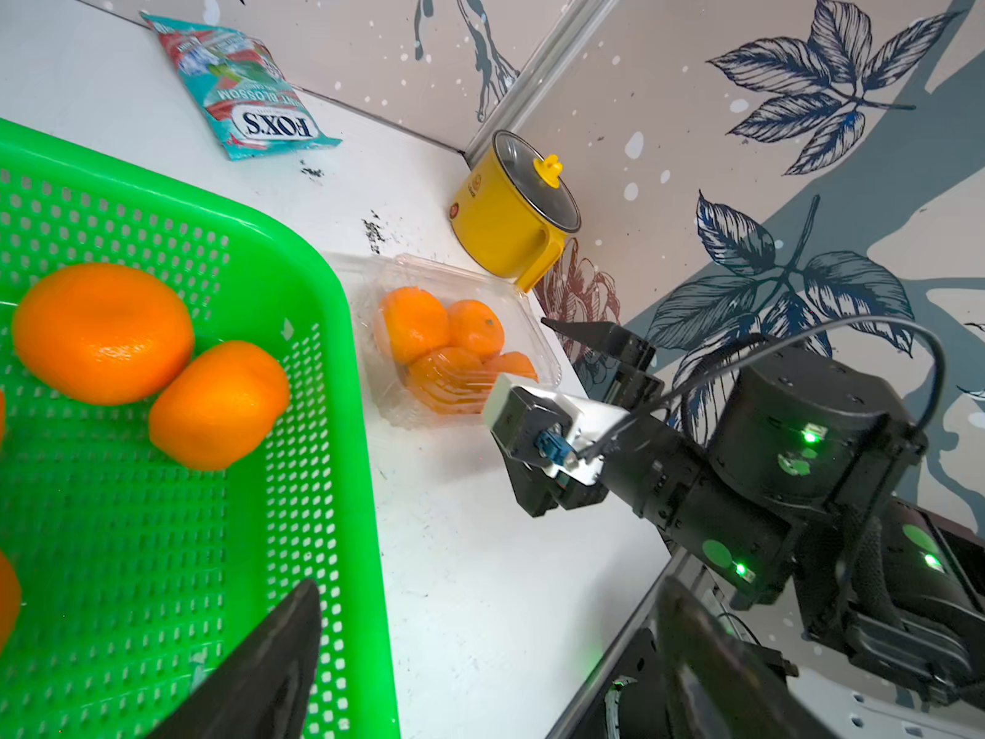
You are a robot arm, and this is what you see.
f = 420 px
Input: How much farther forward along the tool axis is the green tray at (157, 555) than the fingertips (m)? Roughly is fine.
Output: 0.10 m
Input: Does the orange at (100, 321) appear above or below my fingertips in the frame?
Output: Above
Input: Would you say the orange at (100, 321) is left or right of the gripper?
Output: Left
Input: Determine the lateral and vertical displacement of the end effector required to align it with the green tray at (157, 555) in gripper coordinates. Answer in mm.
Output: Left by 184 mm, down by 108 mm
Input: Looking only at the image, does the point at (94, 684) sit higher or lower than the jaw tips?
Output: Lower
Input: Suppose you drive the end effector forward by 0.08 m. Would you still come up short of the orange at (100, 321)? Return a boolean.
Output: True
